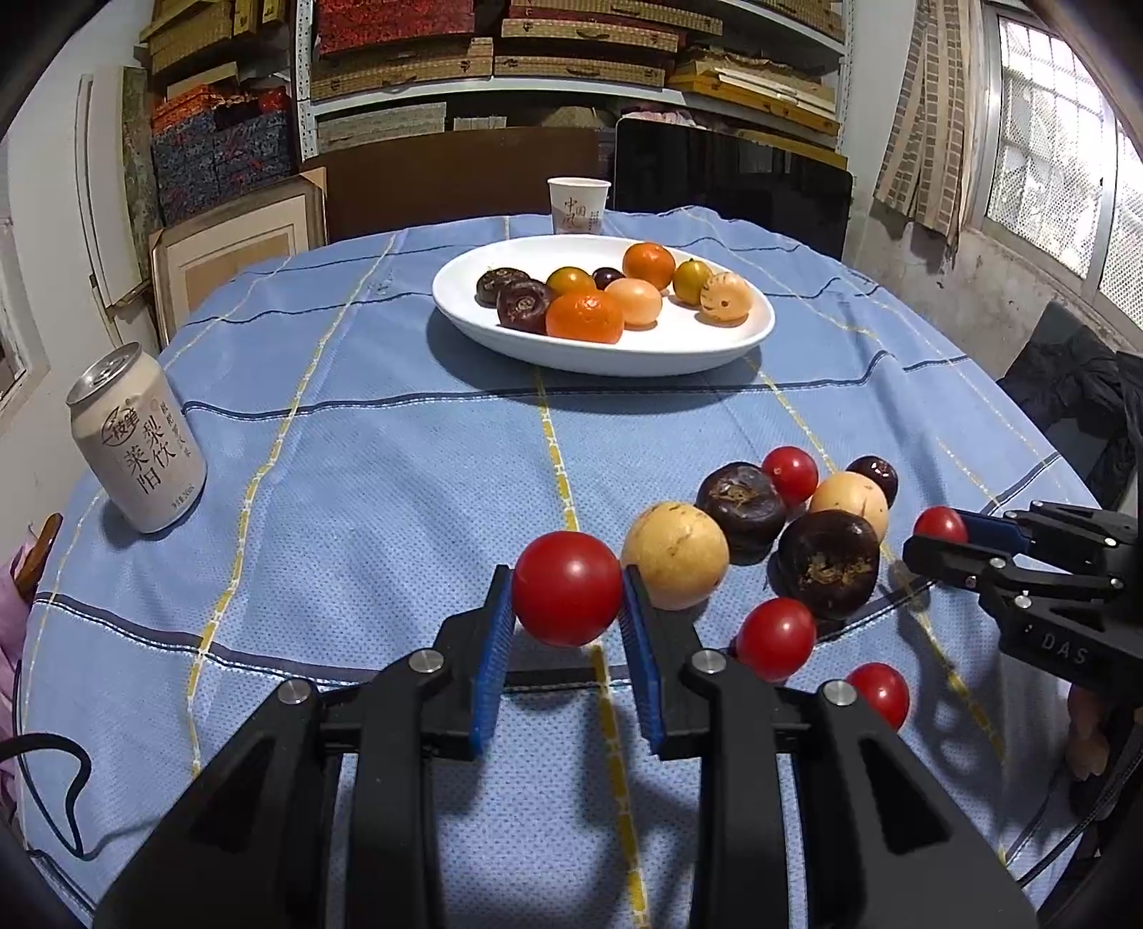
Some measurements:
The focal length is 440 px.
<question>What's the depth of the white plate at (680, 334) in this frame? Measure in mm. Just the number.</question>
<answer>301</answer>
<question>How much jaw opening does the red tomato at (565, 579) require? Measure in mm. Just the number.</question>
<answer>28</answer>
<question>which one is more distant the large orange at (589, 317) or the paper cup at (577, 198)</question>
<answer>paper cup</answer>
